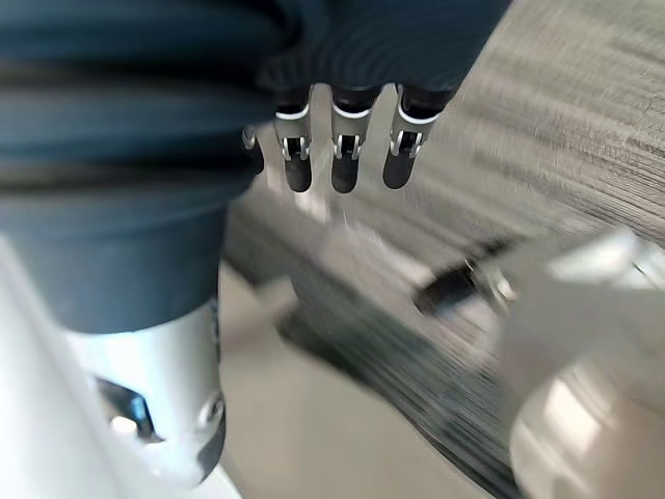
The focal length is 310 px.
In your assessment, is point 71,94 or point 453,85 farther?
point 453,85

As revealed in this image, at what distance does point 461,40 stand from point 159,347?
0.092m

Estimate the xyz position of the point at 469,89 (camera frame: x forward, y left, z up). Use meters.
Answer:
(0.547, -0.253, 0.300)

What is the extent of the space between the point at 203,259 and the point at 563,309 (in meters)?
0.251

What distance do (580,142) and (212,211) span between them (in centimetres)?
59.9

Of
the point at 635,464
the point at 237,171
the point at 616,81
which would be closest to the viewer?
the point at 237,171

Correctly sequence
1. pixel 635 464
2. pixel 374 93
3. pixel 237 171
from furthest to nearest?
pixel 635 464
pixel 374 93
pixel 237 171

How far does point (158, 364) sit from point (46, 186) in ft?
0.152

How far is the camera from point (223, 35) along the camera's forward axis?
4.3 cm

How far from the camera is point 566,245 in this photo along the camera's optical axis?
243 millimetres

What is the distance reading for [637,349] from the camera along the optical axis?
7.65 inches

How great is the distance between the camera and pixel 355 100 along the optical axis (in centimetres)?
12.6

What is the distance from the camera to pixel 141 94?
43 millimetres

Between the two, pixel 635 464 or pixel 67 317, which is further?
pixel 635 464

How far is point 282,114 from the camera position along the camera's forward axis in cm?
13.6

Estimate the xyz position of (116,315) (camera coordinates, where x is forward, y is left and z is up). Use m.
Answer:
(0.067, 0.044, -0.011)

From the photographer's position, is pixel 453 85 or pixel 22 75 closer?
pixel 22 75

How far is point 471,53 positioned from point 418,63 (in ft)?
0.037

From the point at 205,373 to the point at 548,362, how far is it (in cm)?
23.0

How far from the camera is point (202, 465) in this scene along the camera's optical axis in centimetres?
10.9

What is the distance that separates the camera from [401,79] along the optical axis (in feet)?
0.215

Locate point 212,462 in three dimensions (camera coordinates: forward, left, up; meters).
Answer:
(0.114, 0.041, -0.073)

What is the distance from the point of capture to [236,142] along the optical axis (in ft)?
0.186
